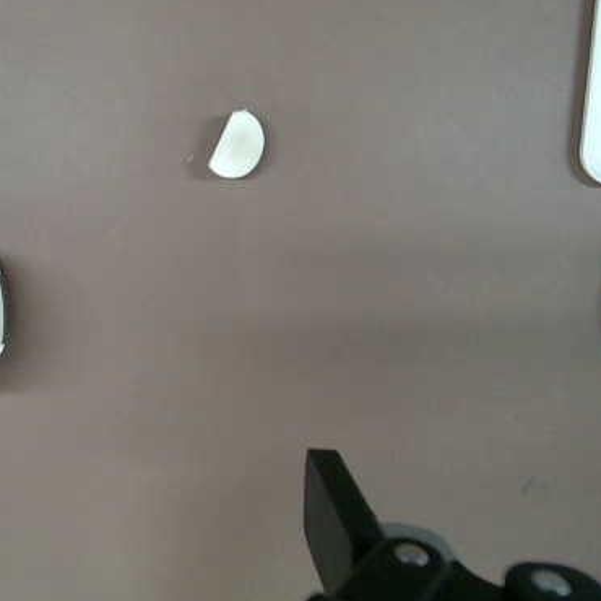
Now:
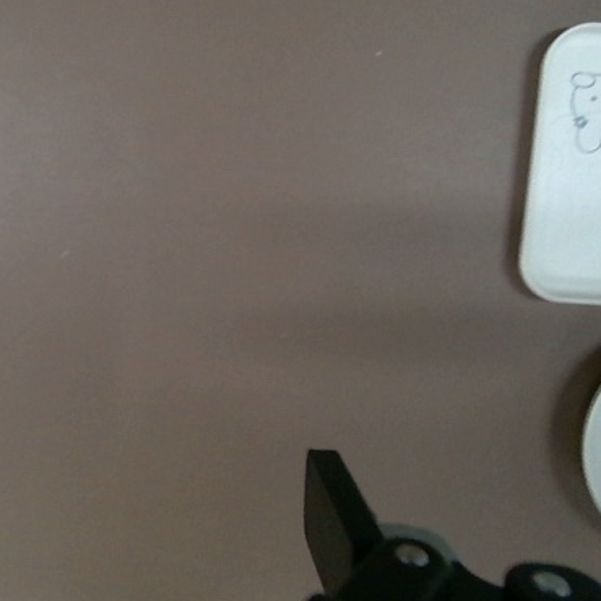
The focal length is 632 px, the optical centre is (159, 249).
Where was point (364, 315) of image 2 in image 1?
[449, 204]
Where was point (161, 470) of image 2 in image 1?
[276, 344]
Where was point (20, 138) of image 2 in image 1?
[151, 58]
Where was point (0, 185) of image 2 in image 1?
[135, 99]
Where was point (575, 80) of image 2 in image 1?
out of view
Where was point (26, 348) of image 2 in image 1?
[158, 241]
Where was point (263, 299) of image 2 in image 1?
[363, 192]
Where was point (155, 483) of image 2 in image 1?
[271, 356]
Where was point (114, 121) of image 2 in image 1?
[233, 41]
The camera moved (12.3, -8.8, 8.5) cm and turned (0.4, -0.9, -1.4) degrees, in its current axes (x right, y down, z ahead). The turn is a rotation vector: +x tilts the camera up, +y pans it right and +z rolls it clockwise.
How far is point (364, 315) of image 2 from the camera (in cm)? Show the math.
In image 1: (449, 204)
Lens distortion: small
Corrected for the turn = (449, 204) rotated by (-0.4, 0.9, 1.4) degrees = (462, 215)
Parallax in y = 215 - 315 = -100 px
Pixels from centre = 215 - 249 = -34 px
Depth = (focal length * move down - pixels from centre * move ahead) / parallax = (632 * (-8.8) - (-34) * 8.5) / (-100) = (-5561.6 - (-289)) / (-100) = -5272.6 / (-100) = 52.7 cm
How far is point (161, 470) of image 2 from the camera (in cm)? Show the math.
In image 1: (276, 344)
Lens distortion: small
Corrected for the turn = (276, 344) rotated by (-0.4, 0.9, 1.4) degrees = (284, 352)
Parallax in x = 284 - 161 = 123 px
Pixels from centre = 284 - 159 = 125 px
Depth = (focal length * move right - pixels from centre * move ahead) / parallax = (632 * 12.3 - 125 * 8.5) / 123 = (7773.6 - 1062.5) / 123 = 6711.1 / 123 = 54.6 cm
